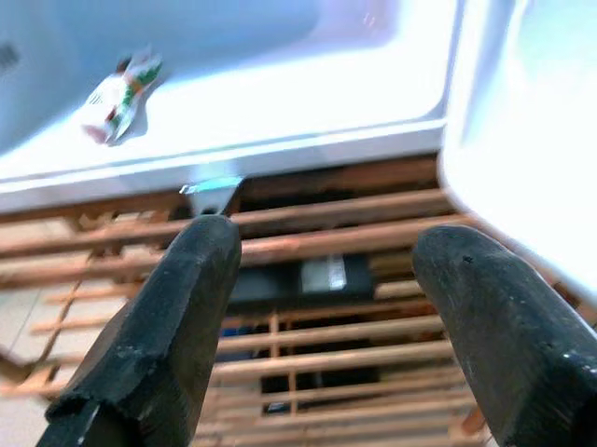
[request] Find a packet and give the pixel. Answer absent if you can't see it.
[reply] <118, 93>
